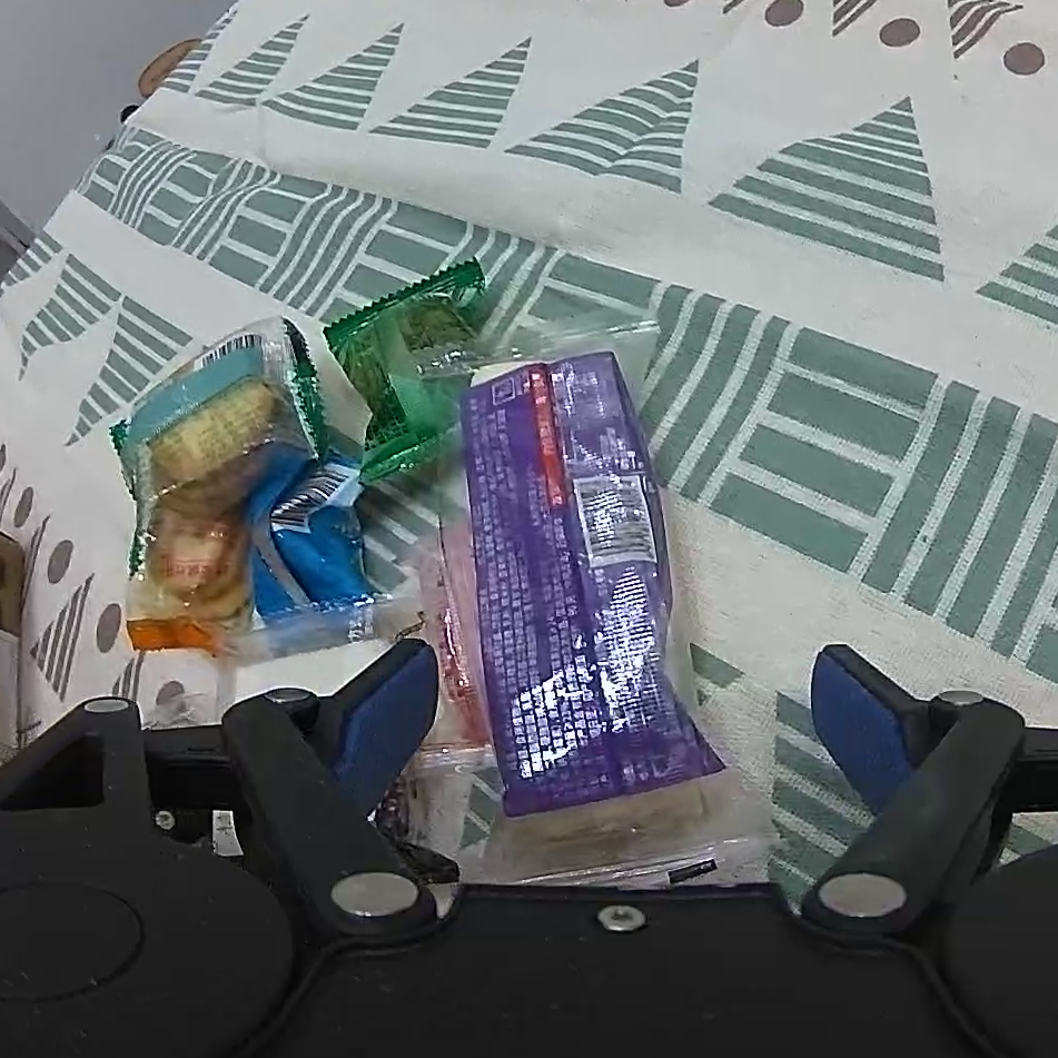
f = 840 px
Edge to edge, the purple packet seen at (587, 713) spans 0.040 m.
The distance from the camera to the purple packet seen at (587, 713) comes out to 0.150 m.
